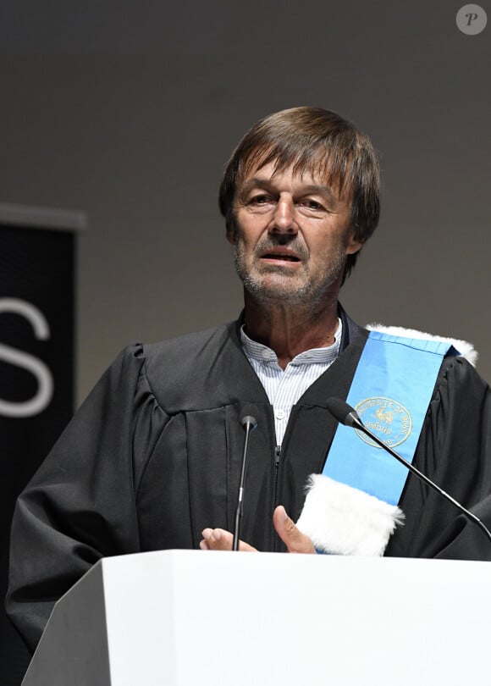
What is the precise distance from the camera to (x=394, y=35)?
9.26m

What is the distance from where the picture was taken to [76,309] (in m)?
8.76

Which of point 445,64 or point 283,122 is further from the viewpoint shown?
point 445,64

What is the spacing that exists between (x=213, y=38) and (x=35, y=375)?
1.52 metres

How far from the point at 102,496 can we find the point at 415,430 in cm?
73

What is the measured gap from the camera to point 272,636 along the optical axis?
338 centimetres

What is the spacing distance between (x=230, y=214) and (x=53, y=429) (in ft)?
7.76

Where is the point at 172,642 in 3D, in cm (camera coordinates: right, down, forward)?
(-9, 38, 329)

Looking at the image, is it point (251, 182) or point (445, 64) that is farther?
point (445, 64)

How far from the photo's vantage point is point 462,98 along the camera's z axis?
31.0 ft

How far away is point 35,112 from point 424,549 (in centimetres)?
407

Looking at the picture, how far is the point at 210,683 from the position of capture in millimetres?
3283

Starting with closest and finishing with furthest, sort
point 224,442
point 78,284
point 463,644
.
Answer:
1. point 463,644
2. point 224,442
3. point 78,284

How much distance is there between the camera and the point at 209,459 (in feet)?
18.4

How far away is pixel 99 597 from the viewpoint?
3.37 m

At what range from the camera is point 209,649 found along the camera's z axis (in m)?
3.32

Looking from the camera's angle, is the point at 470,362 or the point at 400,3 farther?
the point at 400,3

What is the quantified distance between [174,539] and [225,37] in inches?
157

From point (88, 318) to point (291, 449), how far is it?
339cm

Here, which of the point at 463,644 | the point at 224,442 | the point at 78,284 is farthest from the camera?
the point at 78,284

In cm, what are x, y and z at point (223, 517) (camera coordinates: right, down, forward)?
(-5, 37, 547)

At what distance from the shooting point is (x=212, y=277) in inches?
364

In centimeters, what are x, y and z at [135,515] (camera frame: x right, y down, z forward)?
(-23, 37, 553)
